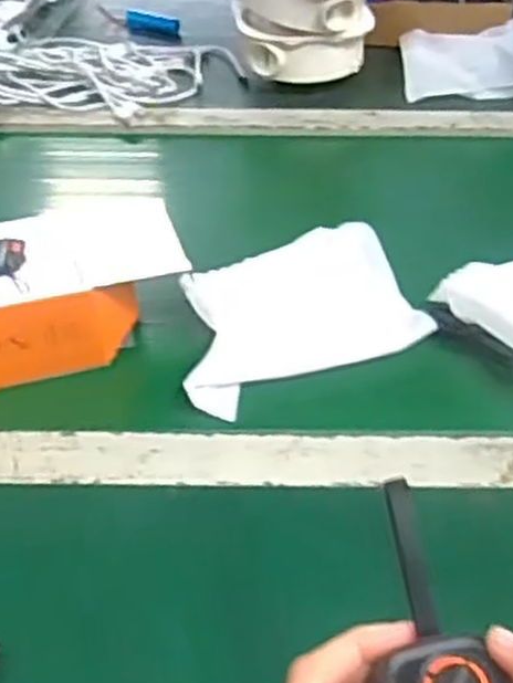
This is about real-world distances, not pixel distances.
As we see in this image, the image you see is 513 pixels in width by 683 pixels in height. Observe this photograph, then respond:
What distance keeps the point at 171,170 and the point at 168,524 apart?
0.486m

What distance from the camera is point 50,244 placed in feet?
1.853

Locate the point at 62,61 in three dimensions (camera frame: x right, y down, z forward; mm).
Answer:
(-208, -302, 920)

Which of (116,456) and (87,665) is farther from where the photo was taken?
(116,456)

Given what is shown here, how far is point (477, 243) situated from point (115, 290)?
56.5 centimetres

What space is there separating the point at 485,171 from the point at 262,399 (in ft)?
1.469

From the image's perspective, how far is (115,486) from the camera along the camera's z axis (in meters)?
0.478

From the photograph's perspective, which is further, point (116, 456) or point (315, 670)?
point (116, 456)

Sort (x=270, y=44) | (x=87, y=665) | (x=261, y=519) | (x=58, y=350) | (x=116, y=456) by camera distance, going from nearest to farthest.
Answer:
1. (x=87, y=665)
2. (x=261, y=519)
3. (x=116, y=456)
4. (x=58, y=350)
5. (x=270, y=44)

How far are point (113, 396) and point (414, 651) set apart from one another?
353 mm

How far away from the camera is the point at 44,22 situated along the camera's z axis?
39.55 inches

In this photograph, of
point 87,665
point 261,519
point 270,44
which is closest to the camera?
point 87,665

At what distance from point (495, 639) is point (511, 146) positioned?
729 mm

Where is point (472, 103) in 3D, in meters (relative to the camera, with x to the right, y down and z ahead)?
(0.224, -0.248, 0.853)

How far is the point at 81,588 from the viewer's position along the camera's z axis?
1.380ft

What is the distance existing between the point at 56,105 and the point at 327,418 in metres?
0.444

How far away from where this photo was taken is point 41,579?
1.403 ft

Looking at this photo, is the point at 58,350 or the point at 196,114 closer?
the point at 58,350

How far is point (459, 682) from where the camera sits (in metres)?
0.271

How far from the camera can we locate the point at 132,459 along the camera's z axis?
0.493 m

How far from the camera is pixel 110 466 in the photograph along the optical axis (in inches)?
19.29

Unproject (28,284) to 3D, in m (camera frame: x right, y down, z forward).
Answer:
(-0.138, -0.035, 0.528)

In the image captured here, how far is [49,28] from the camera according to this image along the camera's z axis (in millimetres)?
1015
